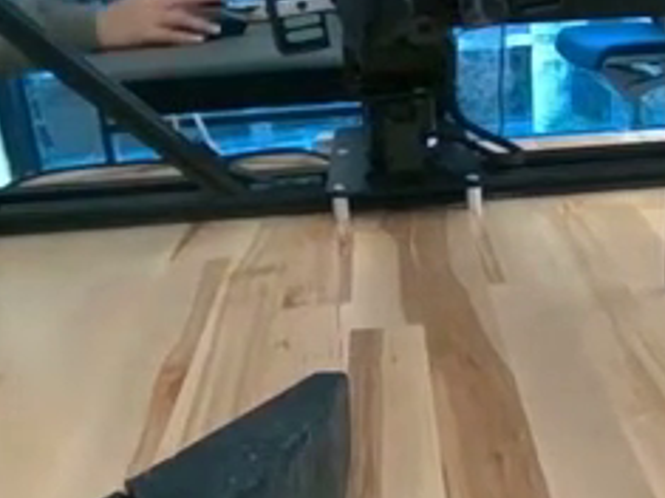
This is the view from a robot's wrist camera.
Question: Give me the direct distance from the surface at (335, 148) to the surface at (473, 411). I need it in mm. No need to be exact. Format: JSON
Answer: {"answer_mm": 411}

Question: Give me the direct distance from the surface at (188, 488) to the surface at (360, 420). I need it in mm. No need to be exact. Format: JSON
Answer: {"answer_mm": 388}

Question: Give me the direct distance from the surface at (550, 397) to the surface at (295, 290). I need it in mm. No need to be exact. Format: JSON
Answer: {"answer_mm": 214}

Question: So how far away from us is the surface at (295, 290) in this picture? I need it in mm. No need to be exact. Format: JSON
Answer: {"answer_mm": 617}

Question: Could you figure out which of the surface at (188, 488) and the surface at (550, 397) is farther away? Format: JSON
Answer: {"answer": "surface at (550, 397)"}

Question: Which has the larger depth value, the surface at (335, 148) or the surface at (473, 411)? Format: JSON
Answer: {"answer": "surface at (335, 148)"}

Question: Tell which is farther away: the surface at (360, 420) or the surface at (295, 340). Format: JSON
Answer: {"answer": "surface at (295, 340)"}

